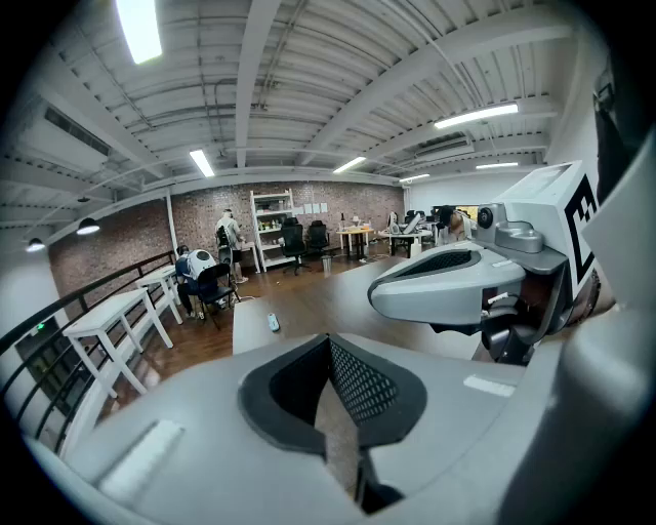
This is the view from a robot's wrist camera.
1. Now find how far the spot at (x=302, y=179) is from the spot at (x=368, y=171). Answer in m.
about 2.73 m
2. Which of the spot at (x=368, y=171) and the spot at (x=227, y=310) is at the front, depth-wise?
the spot at (x=227, y=310)
3. 3 m — is the spot at (x=425, y=210) closer than that to the camera?
no
4. How far does the camera sit from the spot at (x=332, y=226), in m?
about 5.09 m
5. The spot at (x=227, y=197) — depth, in m?
about 3.39 m
6. Determine whether the spot at (x=302, y=179) is located at a distance greater than 5.6 m from the camera.
no
7. Estimate the camera's range to the spot at (x=419, y=126). Answer in m.
about 2.43 m
